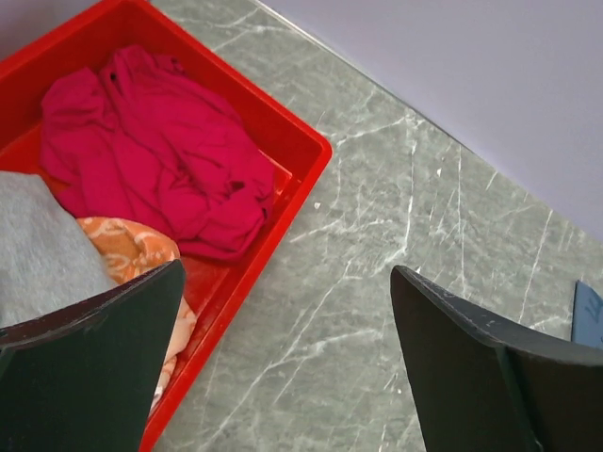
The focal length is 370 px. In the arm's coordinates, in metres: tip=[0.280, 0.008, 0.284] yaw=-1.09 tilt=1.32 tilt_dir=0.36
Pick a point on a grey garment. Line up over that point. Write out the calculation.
Grey garment: pixel (51, 266)
Going straight down, the gripper lands at: (187, 337)
Error right in the picture ≈ -0.120 m
Error up in the picture ≈ 0.046 m
Picture right, in the arm's axes = (cos(yaw), sin(yaw)) = (cos(-1.09), sin(-1.09)) = (0.462, -0.887)
Picture up, in the arm's axes = (-sin(yaw), cos(yaw)) = (0.887, 0.462)
Move = error right × picture right + error up × picture up = -0.120 × (0.462, -0.887) + 0.046 × (0.887, 0.462) = (-0.015, 0.128) m
Target = tip + move = (0.280, 0.008) + (-0.015, 0.128) = (0.265, 0.136) m
Distance to move = √((-0.015)² + 0.128²) = 0.129 m
Lined up before the move (within 0.02 m)? 0.129 ≥ 0.02, so no
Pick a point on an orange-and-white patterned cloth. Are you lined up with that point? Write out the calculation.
Orange-and-white patterned cloth: pixel (133, 249)
Going straight down, the gripper lands at: (187, 337)
Error right in the picture ≈ -0.062 m
Error up in the picture ≈ 0.081 m
Picture right, in the arm's axes = (cos(yaw), sin(yaw)) = (cos(-1.09), sin(-1.09)) = (0.462, -0.887)
Picture up, in the arm's axes = (-sin(yaw), cos(yaw)) = (0.887, 0.462)
Move = error right × picture right + error up × picture up = -0.062 × (0.462, -0.887) + 0.081 × (0.887, 0.462) = (0.043, 0.092) m
Target = tip + move = (0.280, 0.008) + (0.043, 0.092) = (0.323, 0.100) m
Distance to move = √(0.043² + 0.092²) = 0.102 m
Lined up (within 0.02 m)? 0.102 ≥ 0.02, so no
